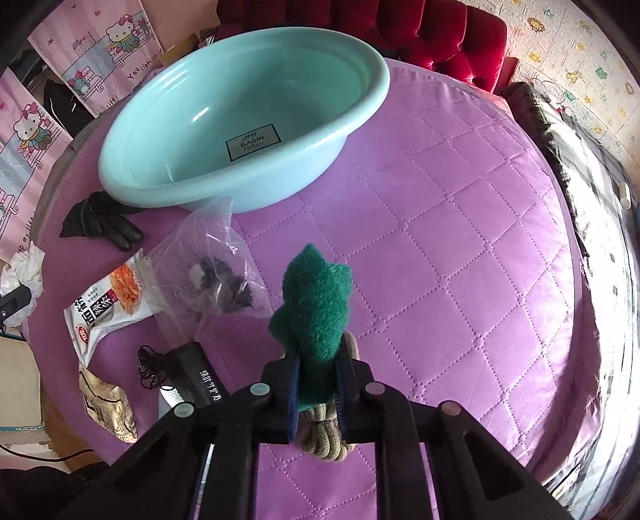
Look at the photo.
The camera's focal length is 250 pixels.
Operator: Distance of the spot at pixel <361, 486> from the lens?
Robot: 13.1 centimeters.
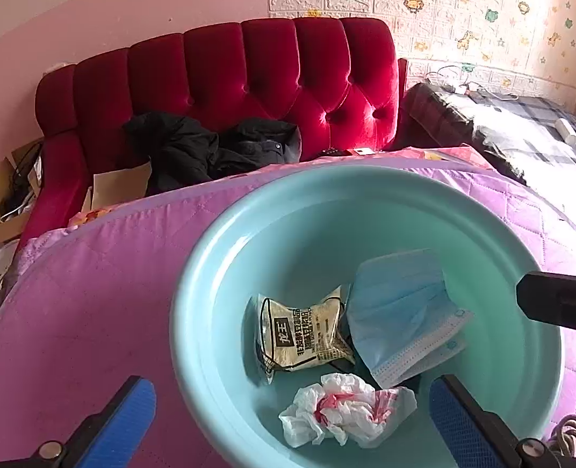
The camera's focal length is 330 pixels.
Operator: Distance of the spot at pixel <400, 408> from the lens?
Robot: 19.1 centimeters.
